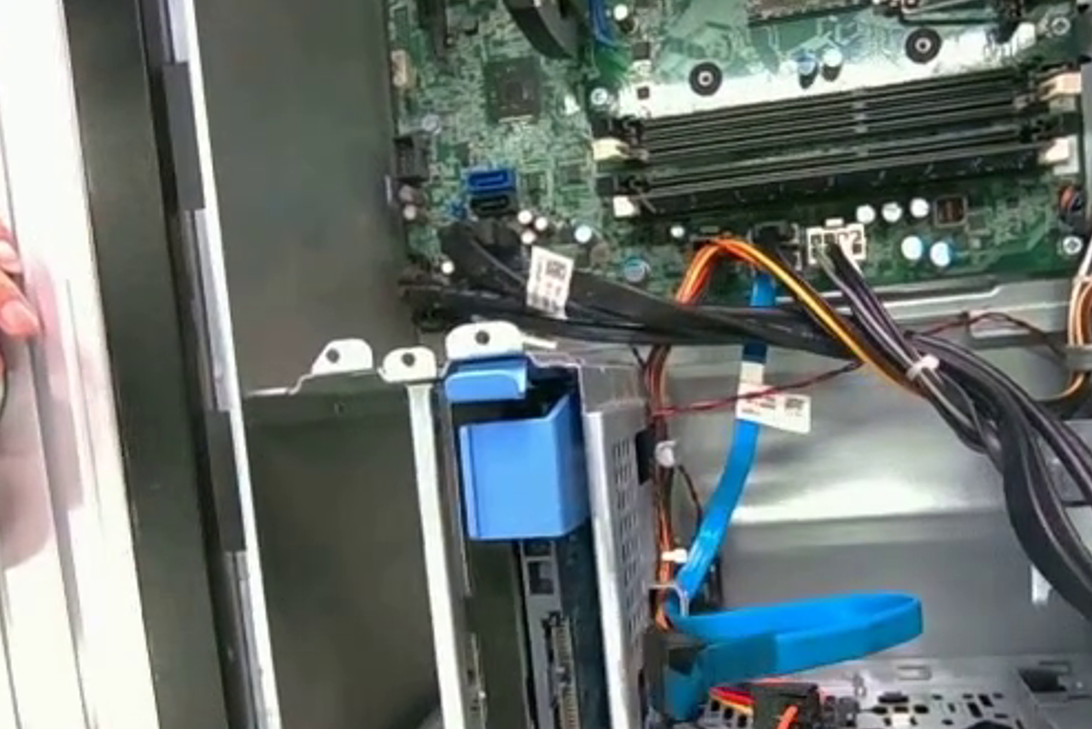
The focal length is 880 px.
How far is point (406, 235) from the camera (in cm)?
33.8
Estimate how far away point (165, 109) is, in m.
0.189
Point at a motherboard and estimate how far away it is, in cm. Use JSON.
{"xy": [627, 83], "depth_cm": 32.0}
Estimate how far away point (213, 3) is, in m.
0.209
